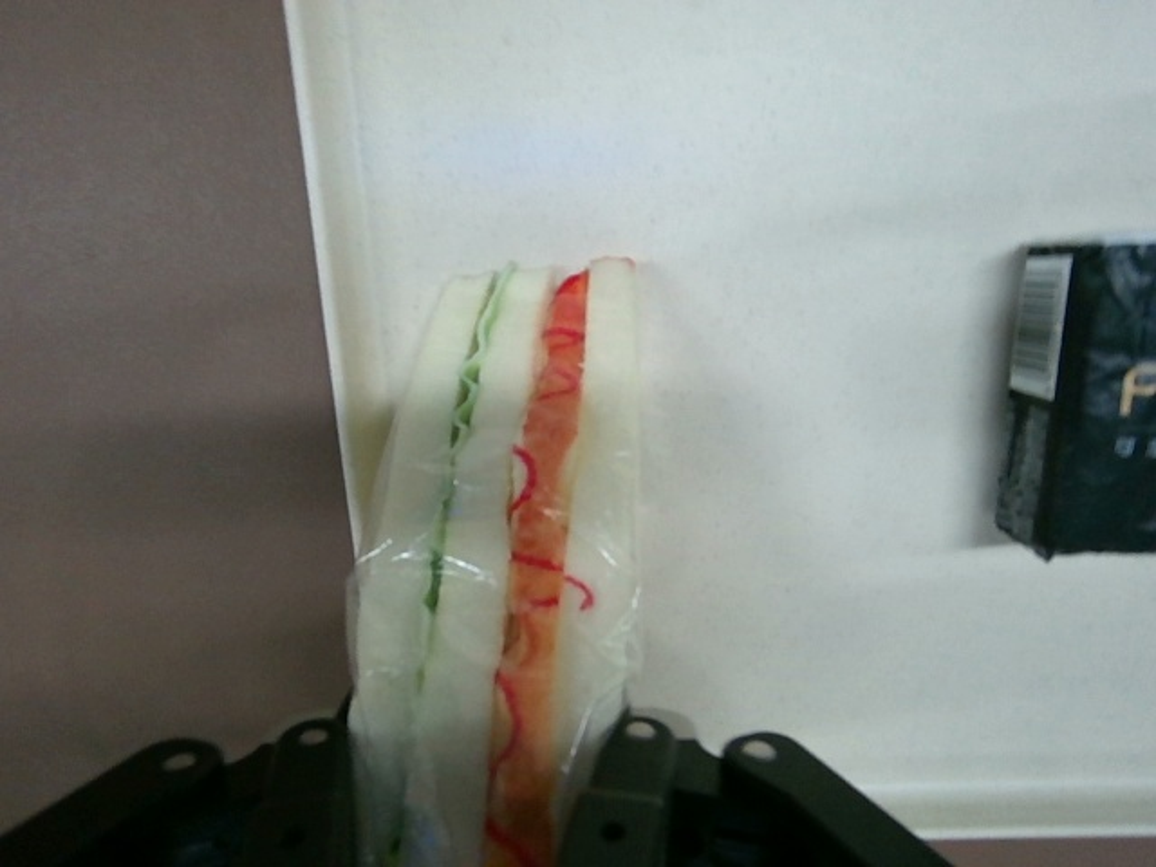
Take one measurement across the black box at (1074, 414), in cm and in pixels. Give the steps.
Real span ≈ 7.3 cm
Edges: (1074, 242), (1074, 553)
Apparent span = 553 - 242 = 311 px
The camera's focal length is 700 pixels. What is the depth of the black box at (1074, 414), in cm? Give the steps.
Depth = focal length · real span / apparent span = 700 · 7.3 / 311 = 16.4 cm
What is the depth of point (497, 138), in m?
0.17
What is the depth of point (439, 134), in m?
0.17
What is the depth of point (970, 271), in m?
0.18
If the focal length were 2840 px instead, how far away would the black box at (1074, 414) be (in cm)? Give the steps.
Depth = focal length · real span / apparent span = 2840 · 7.3 / 311 = 66.7 cm
